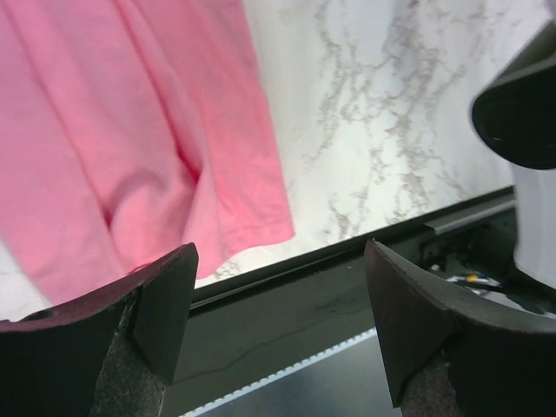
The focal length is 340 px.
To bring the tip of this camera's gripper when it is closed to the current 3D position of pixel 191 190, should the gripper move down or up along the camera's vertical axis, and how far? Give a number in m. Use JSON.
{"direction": "up", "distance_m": 0.034}

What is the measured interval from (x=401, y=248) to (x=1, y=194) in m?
0.39

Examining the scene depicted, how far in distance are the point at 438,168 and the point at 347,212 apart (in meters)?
0.13

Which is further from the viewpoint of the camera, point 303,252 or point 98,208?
point 303,252

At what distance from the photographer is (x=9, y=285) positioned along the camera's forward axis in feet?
0.85

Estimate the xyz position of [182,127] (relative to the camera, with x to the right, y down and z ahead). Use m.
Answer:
(-0.073, -0.061, 0.249)

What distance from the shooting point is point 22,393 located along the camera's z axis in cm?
5.5

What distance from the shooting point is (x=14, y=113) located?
0.735 ft

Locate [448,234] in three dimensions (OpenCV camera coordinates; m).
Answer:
(0.213, 0.031, 0.435)

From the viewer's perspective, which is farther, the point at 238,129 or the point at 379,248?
the point at 238,129

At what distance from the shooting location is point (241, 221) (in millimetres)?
322

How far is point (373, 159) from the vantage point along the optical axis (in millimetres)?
361

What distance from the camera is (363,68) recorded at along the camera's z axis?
0.32 m

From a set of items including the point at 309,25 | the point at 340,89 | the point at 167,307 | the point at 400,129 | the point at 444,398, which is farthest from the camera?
the point at 400,129

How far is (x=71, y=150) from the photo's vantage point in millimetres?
246

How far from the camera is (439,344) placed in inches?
3.13

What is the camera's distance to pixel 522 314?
0.08 meters

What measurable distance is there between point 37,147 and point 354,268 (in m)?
0.32

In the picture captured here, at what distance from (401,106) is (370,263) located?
26.3 centimetres

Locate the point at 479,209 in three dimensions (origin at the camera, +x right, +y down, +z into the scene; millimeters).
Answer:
(263, 0, 454)

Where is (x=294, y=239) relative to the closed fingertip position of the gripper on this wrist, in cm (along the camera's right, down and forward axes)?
(1.3, 1.2, 20.4)

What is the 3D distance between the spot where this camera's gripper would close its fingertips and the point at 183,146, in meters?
0.14

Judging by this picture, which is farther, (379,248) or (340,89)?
(340,89)

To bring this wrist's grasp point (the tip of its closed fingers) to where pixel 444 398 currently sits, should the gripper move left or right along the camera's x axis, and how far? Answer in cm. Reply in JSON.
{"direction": "right", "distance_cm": 3.9}

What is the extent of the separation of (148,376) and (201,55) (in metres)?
0.23

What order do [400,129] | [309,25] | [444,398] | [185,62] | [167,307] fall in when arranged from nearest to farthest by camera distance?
1. [444,398]
2. [167,307]
3. [185,62]
4. [309,25]
5. [400,129]

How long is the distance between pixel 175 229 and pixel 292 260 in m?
0.13
